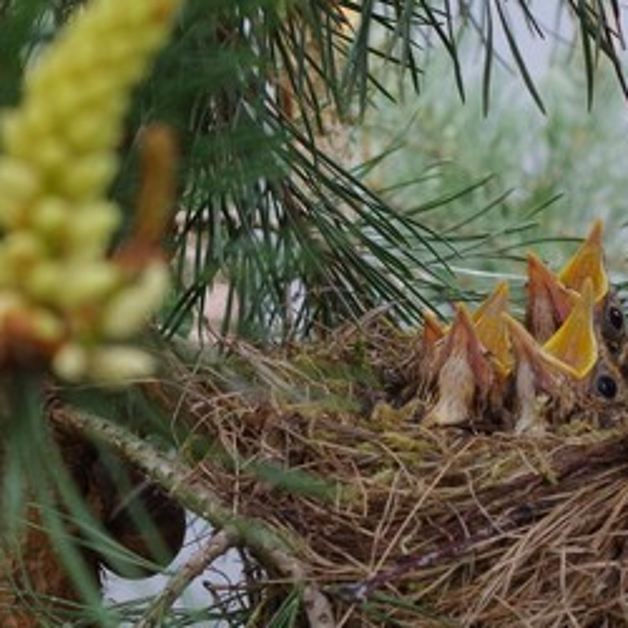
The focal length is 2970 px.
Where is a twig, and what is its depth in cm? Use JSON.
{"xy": [247, 538], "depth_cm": 52.7}
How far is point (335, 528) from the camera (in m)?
0.589
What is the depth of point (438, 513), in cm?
59.3
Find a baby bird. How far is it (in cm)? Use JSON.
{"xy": [558, 370], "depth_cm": 66.6}
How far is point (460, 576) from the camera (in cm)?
58.2
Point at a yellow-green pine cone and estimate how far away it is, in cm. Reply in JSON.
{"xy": [66, 139], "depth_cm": 33.6}
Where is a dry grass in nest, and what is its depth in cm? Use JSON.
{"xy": [584, 624], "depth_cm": 55.8}
